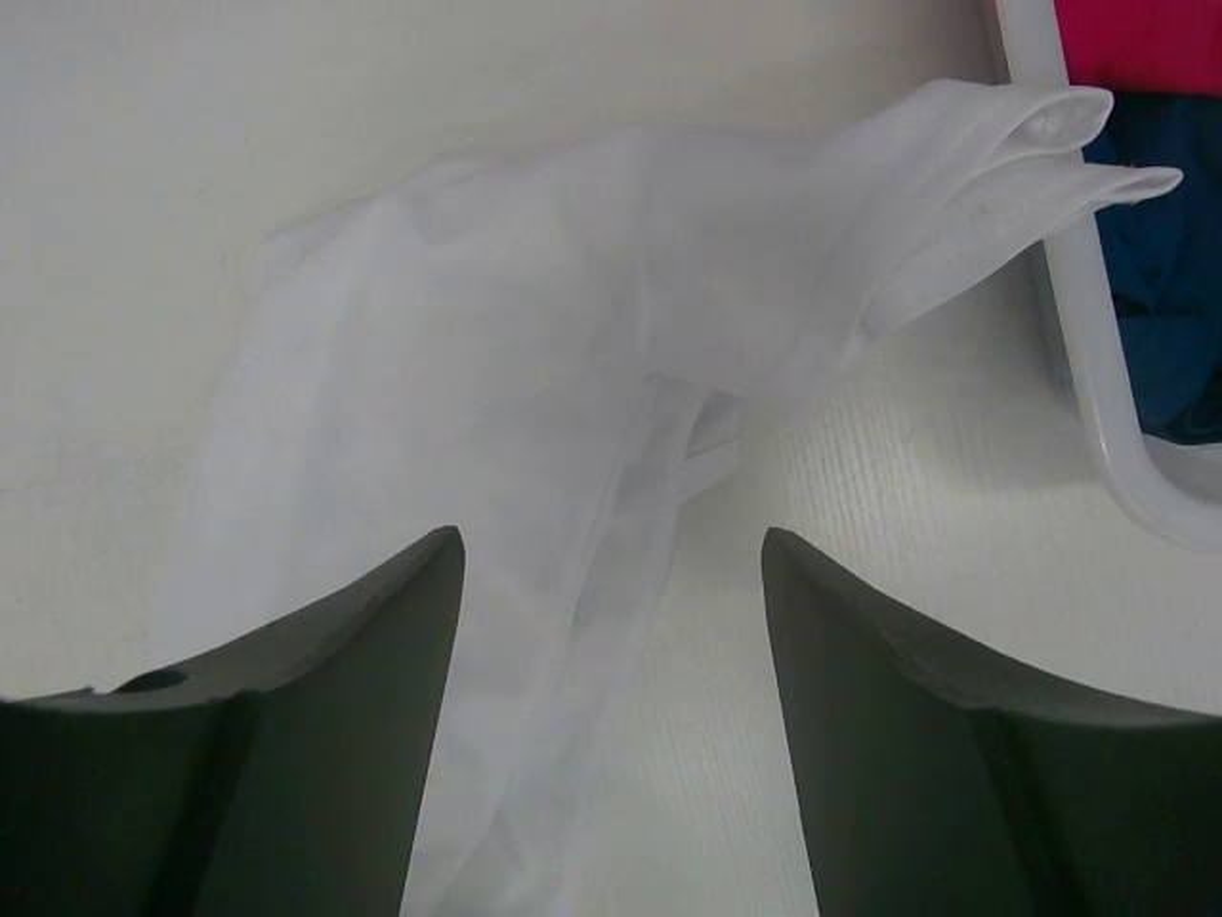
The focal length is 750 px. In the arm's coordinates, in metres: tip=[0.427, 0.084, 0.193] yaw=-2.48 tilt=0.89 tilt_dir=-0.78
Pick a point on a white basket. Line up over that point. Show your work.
White basket: at (1169, 486)
Spot straight below the gripper: (675, 507)
Gap right in the image ~ 0.142 m
Gap up in the image ~ 0.012 m
Image right, in the arm's axes = (cos(yaw), sin(yaw)) = (cos(-2.48), sin(-2.48)) = (-0.789, -0.614)
Image up, in the arm's axes = (-sin(yaw), cos(yaw)) = (0.614, -0.789)
Move = gap right * image right + gap up * image up = 0.142 * (-0.789, -0.614) + 0.012 * (0.614, -0.789) = (-0.105, -0.097) m
New position = tip + move = (0.427, 0.084) + (-0.105, -0.097) = (0.322, -0.013) m
Distance to move = sqrt((-0.105)**2 + (-0.097)**2) = 0.143 m
Lined up before the move (within 0.02 m)? 0.143 >= 0.02, so no
